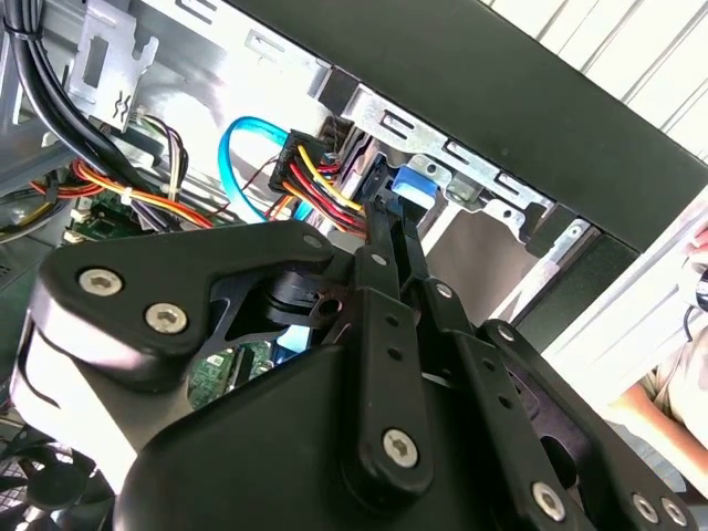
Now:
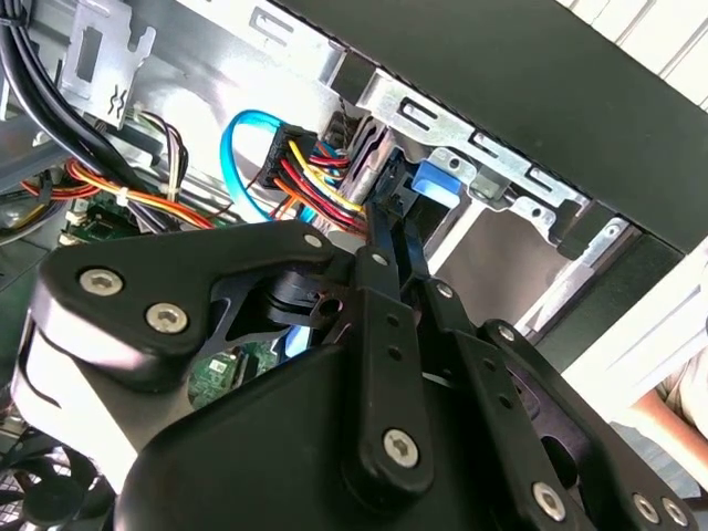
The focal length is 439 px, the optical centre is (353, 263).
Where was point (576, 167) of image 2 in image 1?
[539, 173]
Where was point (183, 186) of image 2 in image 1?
[183, 186]
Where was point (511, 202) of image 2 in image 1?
[485, 204]
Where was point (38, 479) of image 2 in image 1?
[41, 466]
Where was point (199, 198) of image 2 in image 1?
[199, 198]
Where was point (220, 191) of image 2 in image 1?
[218, 191]
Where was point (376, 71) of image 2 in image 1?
[359, 86]
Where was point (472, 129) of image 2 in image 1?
[446, 139]
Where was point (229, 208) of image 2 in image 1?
[227, 207]
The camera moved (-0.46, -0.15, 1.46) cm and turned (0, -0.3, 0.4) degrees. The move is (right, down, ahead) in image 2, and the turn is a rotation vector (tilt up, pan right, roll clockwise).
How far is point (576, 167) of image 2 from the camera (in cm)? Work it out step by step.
Same point in image 1: (539, 173)
Lens distortion: small
Without the rotation = (539, 173) rotated by (0, 0.3, -0.4) degrees = (541, 171)
Shift in x = 541 - 576 = -35 px
Pixels from centre = 541 - 353 = 188 px
Depth = (focal length · move right - pixels from centre · move ahead) / shift = (439 · (-0.46) - 188 · 1.46) / (-35) = (-201.94 - 274.48) / (-35) = -476.42 / (-35) = 13.6 cm
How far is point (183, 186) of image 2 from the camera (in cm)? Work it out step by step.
Same point in image 1: (183, 186)
Lens distortion: small
Without the rotation = (183, 186) rotated by (0, 0.3, -0.4) degrees = (185, 187)
Shift in x = 185 - 183 = 2 px, too small to triangulate
Depth ≈ 31.6 cm
